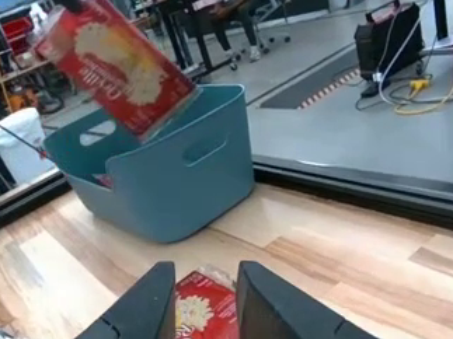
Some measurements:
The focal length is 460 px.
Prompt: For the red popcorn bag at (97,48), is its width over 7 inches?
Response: No

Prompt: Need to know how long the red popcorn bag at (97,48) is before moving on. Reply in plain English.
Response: 6.4 inches, roughly.

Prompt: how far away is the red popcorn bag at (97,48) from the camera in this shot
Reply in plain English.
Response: About 19.1 inches from the camera.

